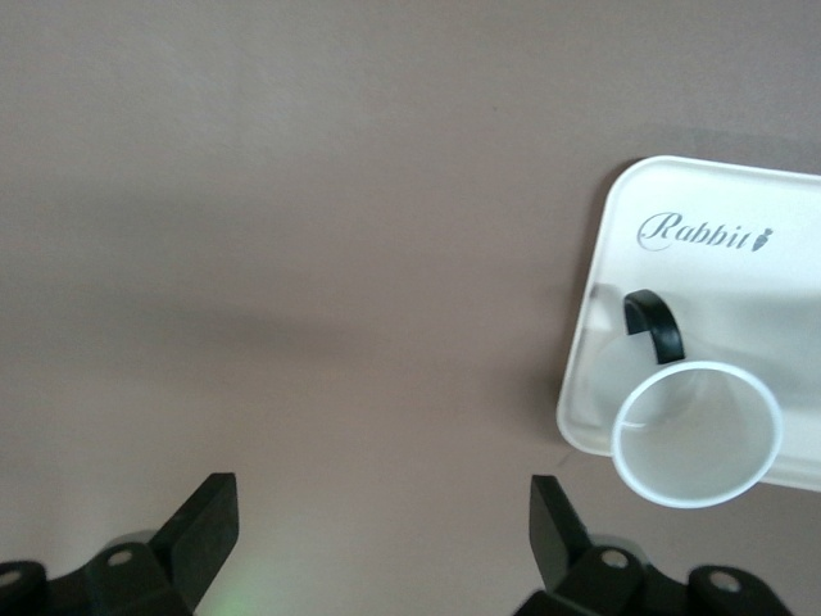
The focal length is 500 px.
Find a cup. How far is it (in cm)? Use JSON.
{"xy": [694, 420], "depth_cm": 35.9}
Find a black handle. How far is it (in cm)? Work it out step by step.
Position in the image: (648, 313)
Opposite edges: (637, 291), (666, 363)
Span in pixels = √((666 - 637)² + (363 - 291)²) = 78 px
Physical span ≈ 4.9 cm
Distance from the camera = focal length · physical span / span in pixels = 500 · 4.9 / 78 = 31.4 cm
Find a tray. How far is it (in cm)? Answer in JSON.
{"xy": [722, 238], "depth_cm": 33.8}
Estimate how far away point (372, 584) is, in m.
0.450
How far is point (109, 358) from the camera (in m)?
0.413
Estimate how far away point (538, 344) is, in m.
0.374
